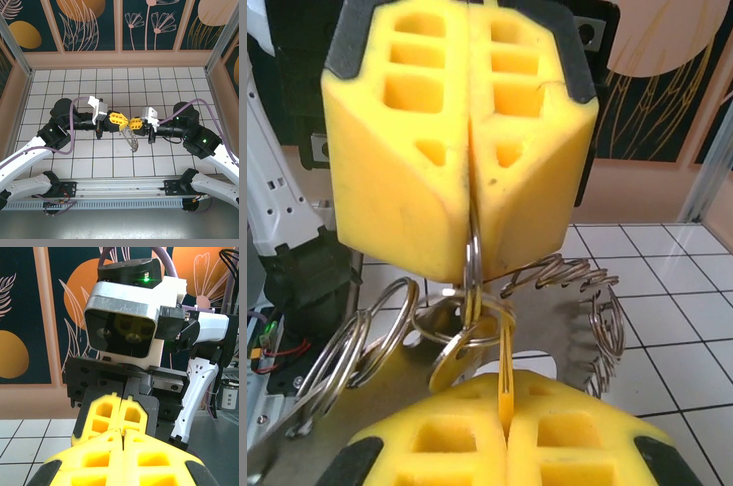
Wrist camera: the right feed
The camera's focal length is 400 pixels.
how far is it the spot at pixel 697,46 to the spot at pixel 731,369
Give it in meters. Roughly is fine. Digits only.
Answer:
0.55
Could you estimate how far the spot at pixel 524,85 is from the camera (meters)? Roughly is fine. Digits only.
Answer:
0.08
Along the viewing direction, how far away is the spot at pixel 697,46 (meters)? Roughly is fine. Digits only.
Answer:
0.70
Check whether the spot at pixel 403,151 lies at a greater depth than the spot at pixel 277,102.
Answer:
nope
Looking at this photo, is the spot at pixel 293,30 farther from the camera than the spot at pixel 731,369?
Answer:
nope
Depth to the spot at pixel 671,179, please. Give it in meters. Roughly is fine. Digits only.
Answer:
0.87
